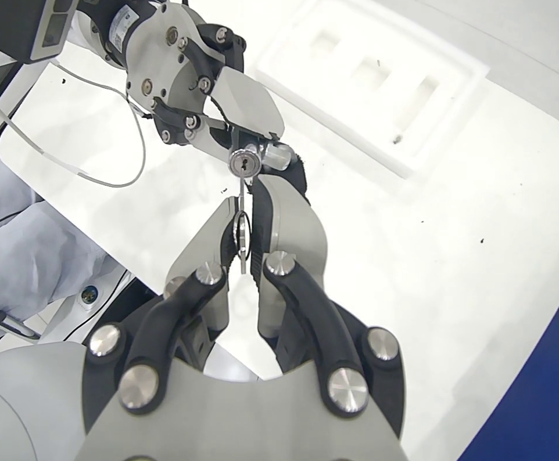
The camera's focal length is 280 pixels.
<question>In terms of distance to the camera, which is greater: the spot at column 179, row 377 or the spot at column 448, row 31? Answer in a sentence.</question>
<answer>Comparing the spot at column 179, row 377 with the spot at column 448, row 31, the object at greater depth is the spot at column 448, row 31.</answer>
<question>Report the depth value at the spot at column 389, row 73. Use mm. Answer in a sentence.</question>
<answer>The camera's distance to the spot at column 389, row 73 comes out to 421 millimetres.</answer>
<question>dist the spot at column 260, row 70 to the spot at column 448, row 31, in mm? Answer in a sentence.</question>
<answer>The distance from the spot at column 260, row 70 to the spot at column 448, row 31 is 1094 millimetres.</answer>
